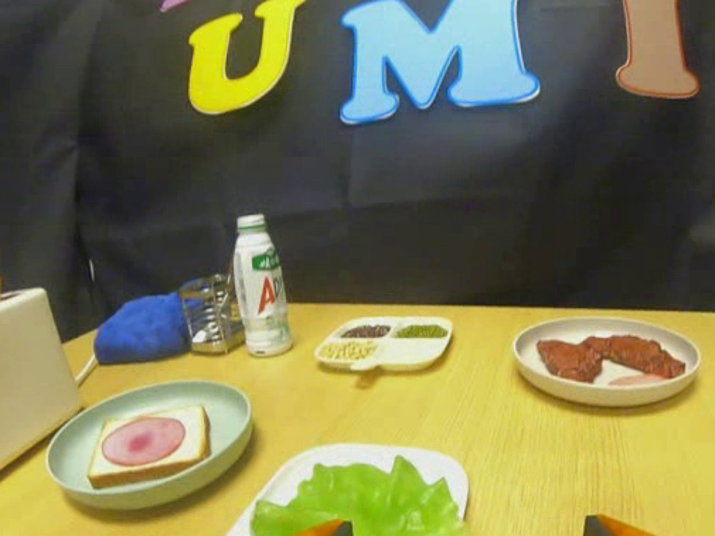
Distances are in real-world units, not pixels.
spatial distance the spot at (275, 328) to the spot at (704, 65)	71.6 cm
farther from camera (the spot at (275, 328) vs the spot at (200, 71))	the spot at (200, 71)
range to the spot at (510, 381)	41.8 cm
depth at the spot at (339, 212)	76.8 cm
